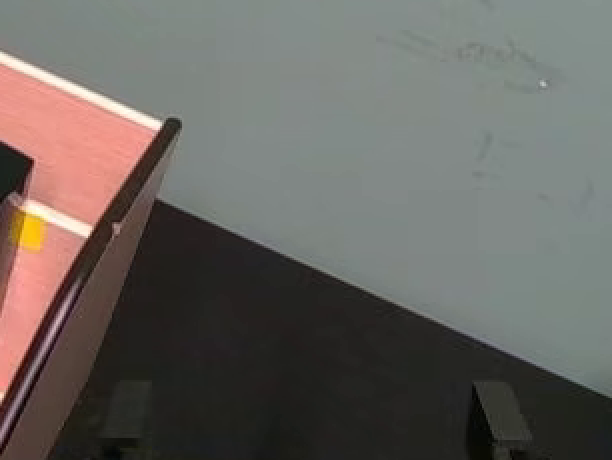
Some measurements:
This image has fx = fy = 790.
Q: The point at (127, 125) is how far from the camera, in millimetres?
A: 268
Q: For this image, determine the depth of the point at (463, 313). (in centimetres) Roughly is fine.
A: 49
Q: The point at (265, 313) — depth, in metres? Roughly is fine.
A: 0.42
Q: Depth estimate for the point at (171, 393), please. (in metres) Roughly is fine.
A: 0.36
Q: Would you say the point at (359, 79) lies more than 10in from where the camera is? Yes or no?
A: Yes
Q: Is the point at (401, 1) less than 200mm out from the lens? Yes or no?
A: No
